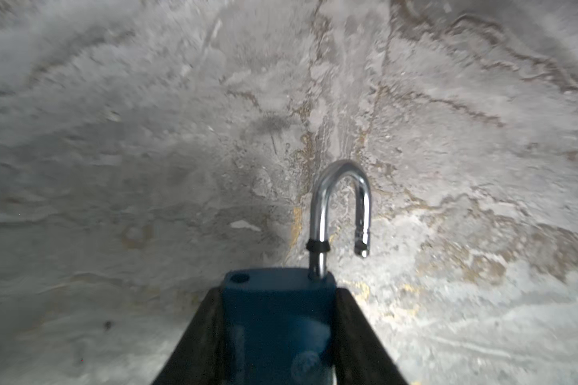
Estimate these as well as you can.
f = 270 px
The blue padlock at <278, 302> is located 1.4 cm from the end effector's fingertips.
